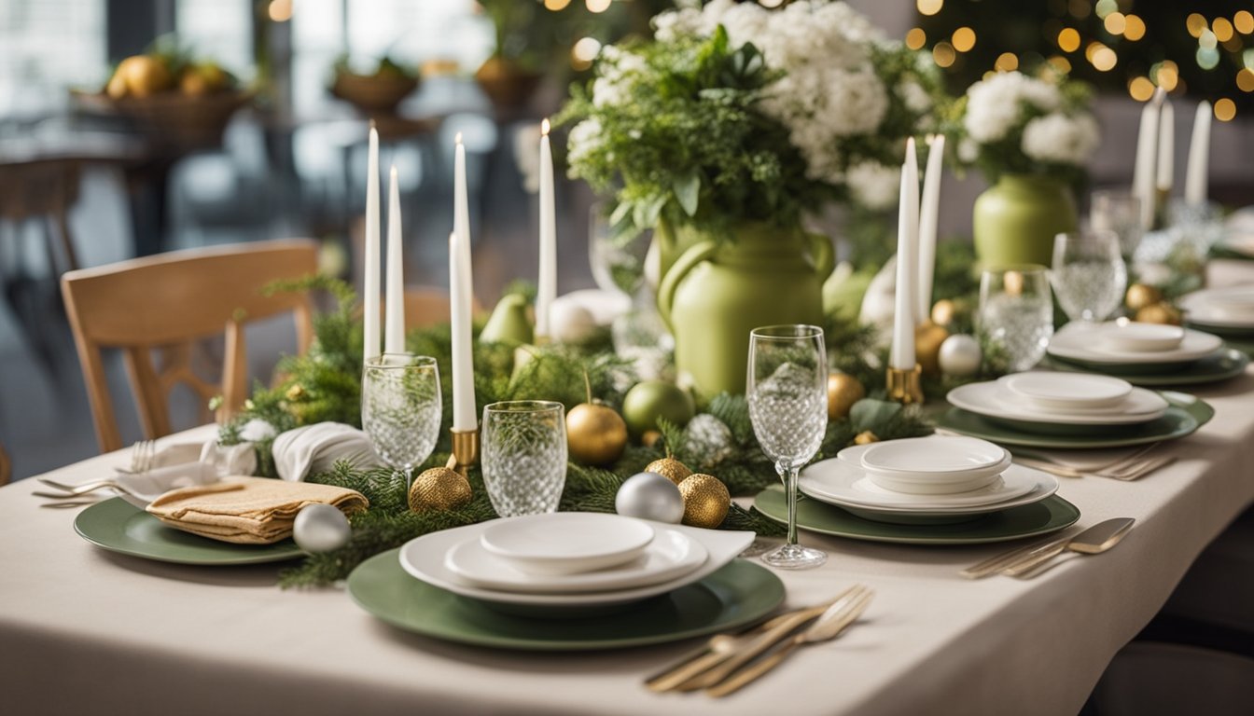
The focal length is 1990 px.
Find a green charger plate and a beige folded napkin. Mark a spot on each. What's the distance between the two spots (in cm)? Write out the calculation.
Green charger plate: at (564, 632), depth ≈ 144.0 cm
Beige folded napkin: at (247, 507), depth ≈ 165.3 cm
Offset across the image ≈ 27.9 cm
Depth offset = 165.3 - 144.0 = 21.3 cm
Straight-line distance = √(offset across the image² + depth offset²) = √(27.9² + 21.3²) = 35.1 cm
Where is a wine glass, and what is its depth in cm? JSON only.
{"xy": [789, 415], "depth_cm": 165.5}
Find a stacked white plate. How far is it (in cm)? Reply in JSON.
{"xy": [568, 559], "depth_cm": 144.0}
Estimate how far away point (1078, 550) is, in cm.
163.3
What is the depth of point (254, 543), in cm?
163.4
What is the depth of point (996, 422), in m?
2.064
